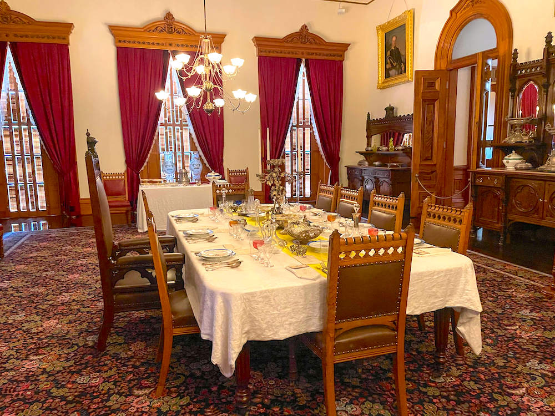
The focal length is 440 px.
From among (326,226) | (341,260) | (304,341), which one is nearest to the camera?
(341,260)

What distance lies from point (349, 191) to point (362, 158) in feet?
18.0

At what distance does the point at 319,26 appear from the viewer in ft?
29.7

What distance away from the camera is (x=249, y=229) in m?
3.31

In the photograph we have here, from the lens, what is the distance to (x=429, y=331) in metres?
3.19

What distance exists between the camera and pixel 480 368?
105 inches

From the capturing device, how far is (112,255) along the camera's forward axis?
3.14 meters

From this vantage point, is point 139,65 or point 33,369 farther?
point 139,65

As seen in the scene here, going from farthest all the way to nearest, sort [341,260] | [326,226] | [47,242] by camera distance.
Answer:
[47,242]
[326,226]
[341,260]

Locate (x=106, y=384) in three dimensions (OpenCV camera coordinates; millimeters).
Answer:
(-998, 1030, 2543)

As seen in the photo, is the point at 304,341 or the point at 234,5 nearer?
the point at 304,341

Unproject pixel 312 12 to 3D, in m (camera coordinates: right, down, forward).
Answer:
(0.71, -4.01, 8.94)

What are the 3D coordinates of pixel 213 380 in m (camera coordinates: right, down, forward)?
(-0.37, 1.01, 2.54)

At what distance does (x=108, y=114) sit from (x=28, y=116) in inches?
56.6

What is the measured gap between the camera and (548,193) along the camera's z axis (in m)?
5.02

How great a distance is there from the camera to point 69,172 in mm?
7918

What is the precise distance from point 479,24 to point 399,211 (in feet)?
17.6

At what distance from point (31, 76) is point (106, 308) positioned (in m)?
6.34

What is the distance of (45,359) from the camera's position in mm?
2859

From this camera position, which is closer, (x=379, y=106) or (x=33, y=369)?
(x=33, y=369)

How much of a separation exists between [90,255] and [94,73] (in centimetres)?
401

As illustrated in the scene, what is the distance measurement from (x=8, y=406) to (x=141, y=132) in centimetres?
639

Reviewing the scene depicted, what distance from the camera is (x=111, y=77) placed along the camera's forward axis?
7984mm
